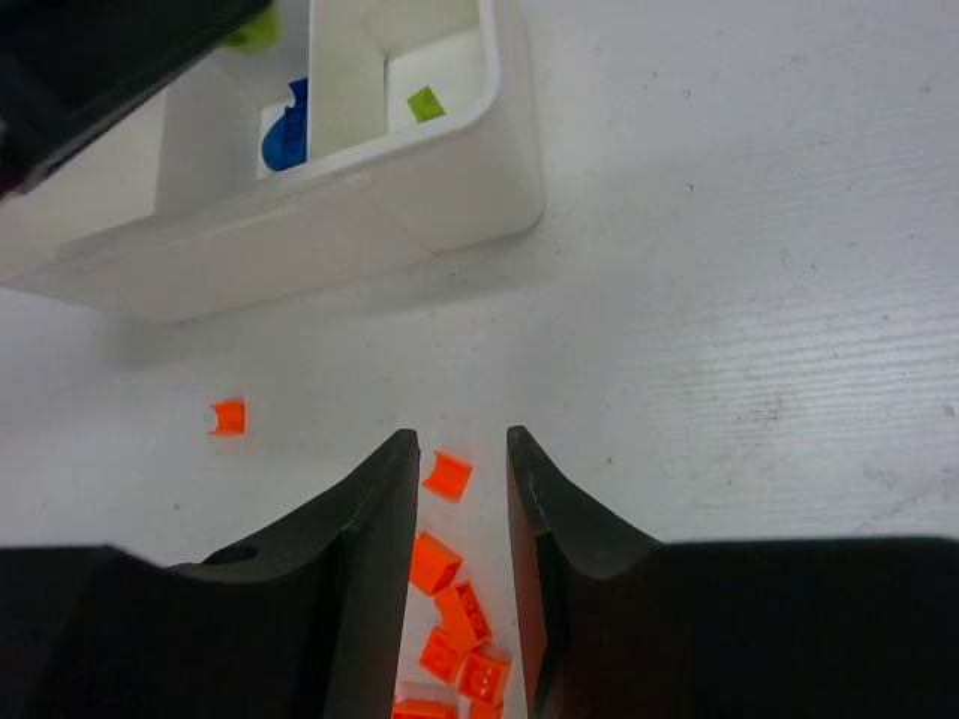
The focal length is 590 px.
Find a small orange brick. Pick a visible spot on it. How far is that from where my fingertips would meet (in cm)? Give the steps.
Where the fingertips would meet: pixel (461, 440), depth ≈ 14.9 cm
Small orange brick: pixel (465, 620), depth ≈ 22.4 cm
Ahead = object depth − fingertip depth = 22.4 − 14.9 = 7.5 cm
Right of the fingertips ≈ -0.1 cm
Down from the fingertips ≈ 7.8 cm
Total distance = √(ahead² + right² + down²) = √(7.5² + (-0.1)² + 7.8²) = 10.8 cm
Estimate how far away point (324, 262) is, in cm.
27.3
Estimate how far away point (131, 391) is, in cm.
34.5
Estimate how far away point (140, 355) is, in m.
0.35
